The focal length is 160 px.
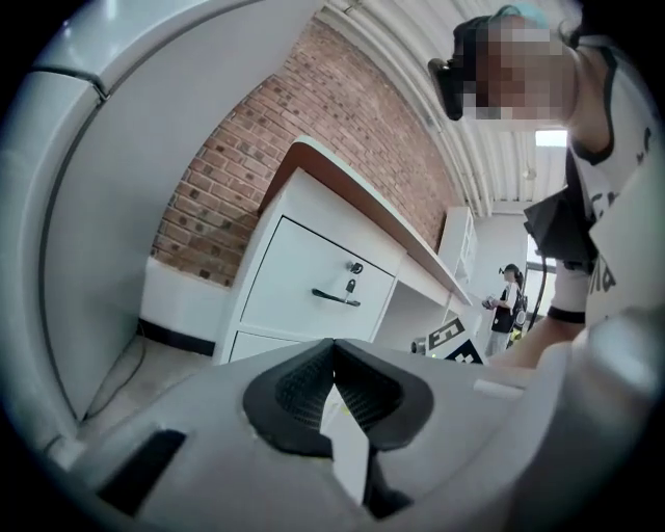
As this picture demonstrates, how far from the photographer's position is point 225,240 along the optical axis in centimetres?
60.8

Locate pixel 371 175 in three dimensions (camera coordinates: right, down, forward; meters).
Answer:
(0.280, -0.608, 0.971)

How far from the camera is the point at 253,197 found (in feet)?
2.089

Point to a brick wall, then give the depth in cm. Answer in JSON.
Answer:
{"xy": [238, 177], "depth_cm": 58.5}

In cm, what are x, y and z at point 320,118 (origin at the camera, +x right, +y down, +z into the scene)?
(-5.9, -84.0, 71.3)

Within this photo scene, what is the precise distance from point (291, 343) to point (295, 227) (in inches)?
7.93

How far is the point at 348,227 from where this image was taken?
28.1 centimetres

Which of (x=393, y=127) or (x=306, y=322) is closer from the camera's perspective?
(x=306, y=322)

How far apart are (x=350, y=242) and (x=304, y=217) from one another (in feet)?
0.325

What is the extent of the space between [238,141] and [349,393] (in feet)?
2.957

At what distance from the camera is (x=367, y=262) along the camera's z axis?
324mm

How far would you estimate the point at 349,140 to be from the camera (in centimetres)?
83.7

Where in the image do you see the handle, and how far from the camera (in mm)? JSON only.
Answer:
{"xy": [336, 298], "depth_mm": 273}

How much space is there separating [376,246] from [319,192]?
0.165 metres

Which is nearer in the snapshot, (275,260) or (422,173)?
(275,260)

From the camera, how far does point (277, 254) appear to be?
0.230m

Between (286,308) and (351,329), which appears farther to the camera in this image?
(351,329)

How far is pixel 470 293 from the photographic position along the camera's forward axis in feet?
6.387

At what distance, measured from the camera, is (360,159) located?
0.901m
